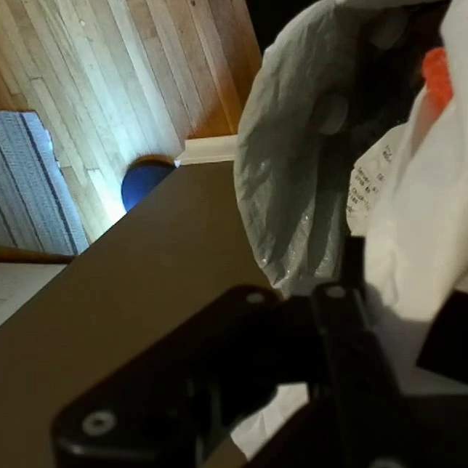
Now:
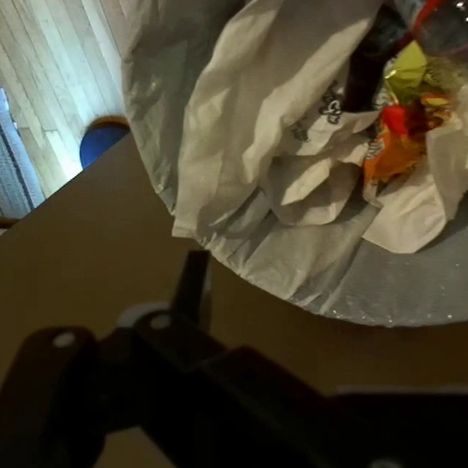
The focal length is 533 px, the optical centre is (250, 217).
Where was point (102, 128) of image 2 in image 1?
[143, 167]
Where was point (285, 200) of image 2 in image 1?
hidden
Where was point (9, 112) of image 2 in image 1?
[53, 152]
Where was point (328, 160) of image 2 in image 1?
hidden
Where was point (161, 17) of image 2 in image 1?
[280, 105]
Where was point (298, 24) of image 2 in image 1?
hidden
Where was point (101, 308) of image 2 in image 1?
hidden
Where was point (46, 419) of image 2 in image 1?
on the gripper
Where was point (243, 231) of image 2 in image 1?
hidden
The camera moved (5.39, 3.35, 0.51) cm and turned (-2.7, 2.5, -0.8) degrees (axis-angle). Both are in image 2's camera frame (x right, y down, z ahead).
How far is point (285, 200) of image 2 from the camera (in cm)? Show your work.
Match in image 1: hidden, so can't triangulate
Estimated depth ≈ 38.2 cm
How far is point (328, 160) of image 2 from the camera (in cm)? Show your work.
Match in image 1: hidden, so can't triangulate
Estimated depth ≈ 36.5 cm
